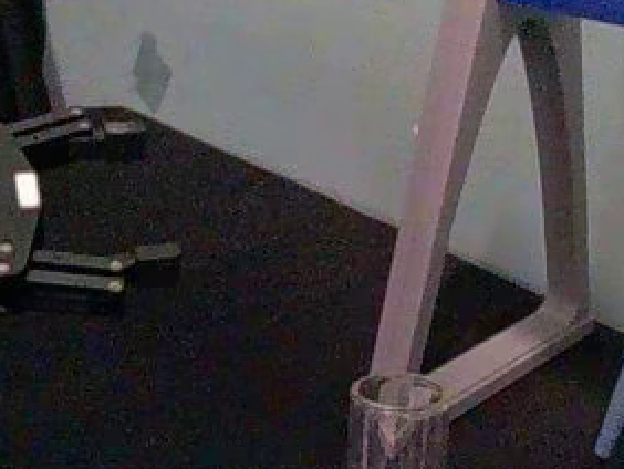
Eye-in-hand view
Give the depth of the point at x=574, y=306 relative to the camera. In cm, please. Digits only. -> 47.6
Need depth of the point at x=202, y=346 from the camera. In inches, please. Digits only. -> 19.4
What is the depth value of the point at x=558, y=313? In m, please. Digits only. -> 0.482
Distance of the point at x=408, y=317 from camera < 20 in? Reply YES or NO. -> YES
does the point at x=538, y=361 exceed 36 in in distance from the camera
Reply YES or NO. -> NO
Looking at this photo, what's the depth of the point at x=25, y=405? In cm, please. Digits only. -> 44.8
